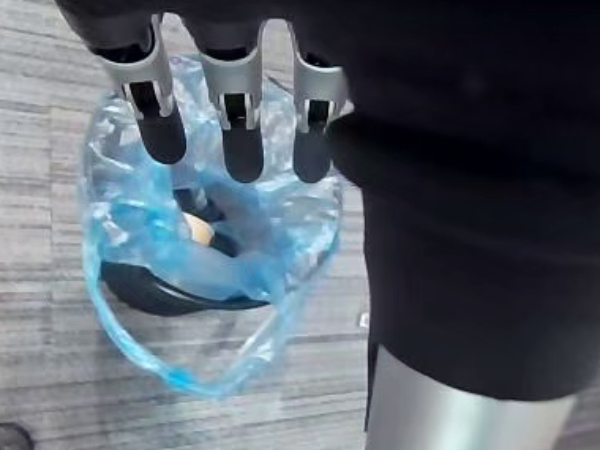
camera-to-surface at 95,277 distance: 0.35 m
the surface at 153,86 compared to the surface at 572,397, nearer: the surface at 572,397
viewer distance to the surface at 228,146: 0.17 m
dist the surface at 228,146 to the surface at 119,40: 0.07 m
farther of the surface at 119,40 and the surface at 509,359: the surface at 119,40
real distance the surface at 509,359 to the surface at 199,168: 0.38 m
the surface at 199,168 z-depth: 0.42 m
